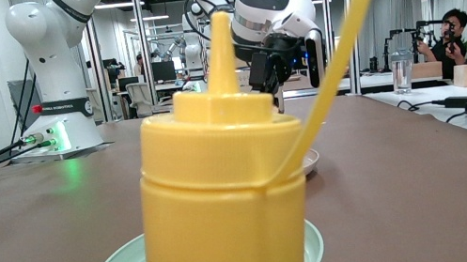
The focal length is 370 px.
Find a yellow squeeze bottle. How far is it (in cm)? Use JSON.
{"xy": [225, 228], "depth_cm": 12.0}
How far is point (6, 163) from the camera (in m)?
0.963
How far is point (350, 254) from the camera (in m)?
0.349
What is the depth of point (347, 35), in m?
0.099
